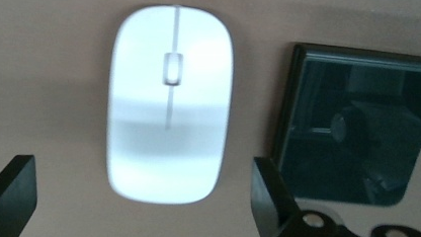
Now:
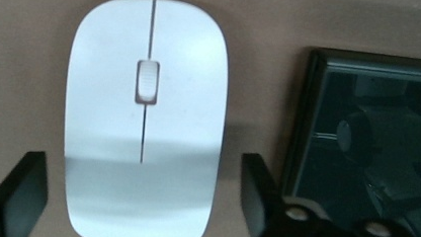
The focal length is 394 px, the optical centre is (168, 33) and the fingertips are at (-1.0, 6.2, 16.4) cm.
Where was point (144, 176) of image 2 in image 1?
[168, 140]
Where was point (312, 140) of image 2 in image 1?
[294, 115]
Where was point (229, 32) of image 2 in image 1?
[233, 32]
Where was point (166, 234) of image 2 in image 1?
[183, 191]
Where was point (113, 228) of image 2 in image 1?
[143, 184]
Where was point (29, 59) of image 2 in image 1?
[77, 53]
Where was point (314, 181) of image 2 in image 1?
[296, 151]
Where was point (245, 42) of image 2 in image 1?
[244, 38]
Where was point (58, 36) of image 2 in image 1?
[100, 36]
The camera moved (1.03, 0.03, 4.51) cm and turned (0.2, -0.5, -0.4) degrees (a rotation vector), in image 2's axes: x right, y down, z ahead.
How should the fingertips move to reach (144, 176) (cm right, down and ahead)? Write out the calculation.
Same point in image 1: (168, 140)
Lens distortion: small
With the camera's turn undone = (168, 140) rotated by (-0.2, 0.5, 0.4) degrees = (171, 141)
Disparity in y = 141 - 176 = -35 px
Pixels from centre = 141 - 33 = 108 px
Depth = (focal length · move down - pixels from centre · move ahead) / disparity = (394 · 0.03 - 108 · 4.51) / (-35) = (11.82 - 487.08) / (-35) = -475.26 / (-35) = 13.6 cm
Right of the camera = (x - centre x) · depth / focal length = (144 - 168) · 13.6 / 394 = -0.8 cm
Down from the camera = (y - centre y) · depth / focal length = (176 - 33) · 13.6 / 394 = 4.9 cm
Offset = (right, down, depth) - fingertips = (-0.8, 4.9, 13.6) - (-1.0, 6.2, 16.4) = (0.2, -1.3, -2.8) cm
Would the fingertips close on that exact spot? maybe
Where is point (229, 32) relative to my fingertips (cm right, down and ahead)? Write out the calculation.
Same point in image 1: (233, 32)
Lens distortion: small
With the camera's turn undone = (233, 32) rotated by (-0.2, 0.5, 0.4) degrees = (237, 34)
Disparity in x = 237 - 229 = 8 px, too small to triangulate
Depth ≈ 14.7 cm
Right of the camera = (x - centre x) · depth / focal length = (229 - 168) · 14.7 / 394 = 2.3 cm
Down from the camera = (y - centre y) · depth / focal length = (32 - 33) · 14.7 / 394 = 0.0 cm
Offset = (right, down, depth) - fingertips = (2.3, 0.0, 14.7) - (-1.0, 6.2, 16.4) = (3.3, -6.2, -1.7) cm
Would the fingertips close on that exact spot? no
